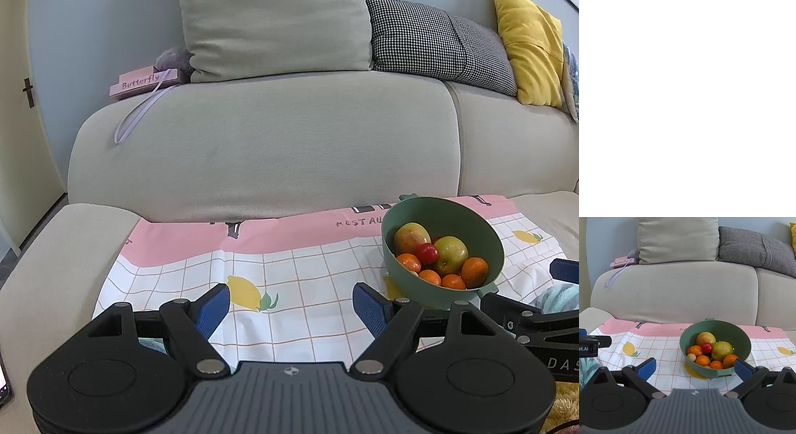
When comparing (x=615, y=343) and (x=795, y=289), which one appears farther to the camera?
(x=795, y=289)

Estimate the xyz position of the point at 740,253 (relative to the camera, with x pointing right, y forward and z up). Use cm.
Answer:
(24.7, 49.2, 35.3)

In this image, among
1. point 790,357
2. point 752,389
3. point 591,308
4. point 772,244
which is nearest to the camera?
point 752,389

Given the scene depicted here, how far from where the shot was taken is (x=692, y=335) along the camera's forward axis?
1.293ft

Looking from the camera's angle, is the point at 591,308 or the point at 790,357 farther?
the point at 591,308

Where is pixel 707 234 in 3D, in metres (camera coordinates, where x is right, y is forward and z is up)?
(0.086, 0.490, 0.444)

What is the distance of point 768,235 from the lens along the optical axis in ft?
1.591

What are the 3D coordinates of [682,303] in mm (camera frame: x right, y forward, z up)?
(-24, 552, 99)

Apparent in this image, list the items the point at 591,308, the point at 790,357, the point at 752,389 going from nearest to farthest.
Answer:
the point at 752,389
the point at 790,357
the point at 591,308

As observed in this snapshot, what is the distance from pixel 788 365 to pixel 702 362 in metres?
0.289

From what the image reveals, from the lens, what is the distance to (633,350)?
40.4 centimetres

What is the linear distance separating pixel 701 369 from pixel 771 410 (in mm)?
239

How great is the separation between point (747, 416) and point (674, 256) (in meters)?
0.632

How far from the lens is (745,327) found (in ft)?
1.674

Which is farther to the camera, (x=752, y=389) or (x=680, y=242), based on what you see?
(x=680, y=242)

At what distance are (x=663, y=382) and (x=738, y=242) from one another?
669 millimetres

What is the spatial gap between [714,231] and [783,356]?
0.639 metres

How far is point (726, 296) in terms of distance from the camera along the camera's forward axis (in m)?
0.526

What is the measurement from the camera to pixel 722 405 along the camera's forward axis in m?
0.046

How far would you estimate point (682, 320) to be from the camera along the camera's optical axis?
570 mm

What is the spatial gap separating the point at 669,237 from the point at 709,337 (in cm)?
51.0

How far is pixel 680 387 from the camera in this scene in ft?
0.965

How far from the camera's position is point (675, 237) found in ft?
1.631
